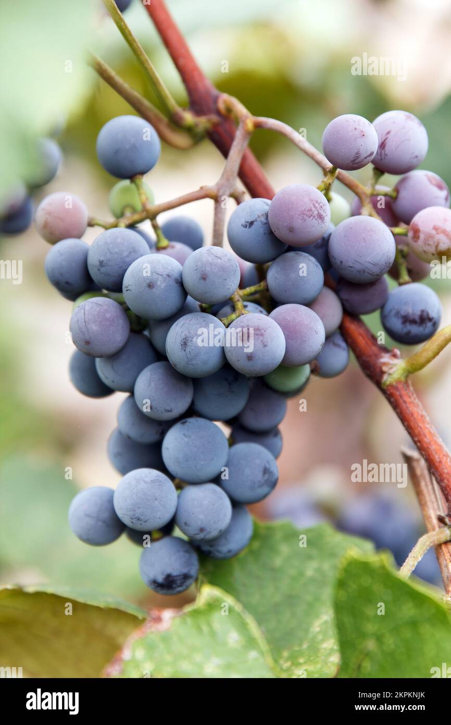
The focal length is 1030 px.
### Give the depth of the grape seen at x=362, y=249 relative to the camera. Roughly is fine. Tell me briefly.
The depth of the grape seen at x=362, y=249 is 9 in.

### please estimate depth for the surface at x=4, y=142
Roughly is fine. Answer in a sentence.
The surface at x=4, y=142 has a depth from the camera of 8 in.

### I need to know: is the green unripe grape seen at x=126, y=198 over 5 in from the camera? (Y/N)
Y

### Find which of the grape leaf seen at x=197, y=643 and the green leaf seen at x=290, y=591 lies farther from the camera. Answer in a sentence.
Between the grape leaf seen at x=197, y=643 and the green leaf seen at x=290, y=591, the greater distance from the camera belongs to the green leaf.

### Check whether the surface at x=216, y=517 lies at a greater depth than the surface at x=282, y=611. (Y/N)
N

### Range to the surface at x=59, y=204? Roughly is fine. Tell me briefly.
The surface at x=59, y=204 is at a depth of 10 in.

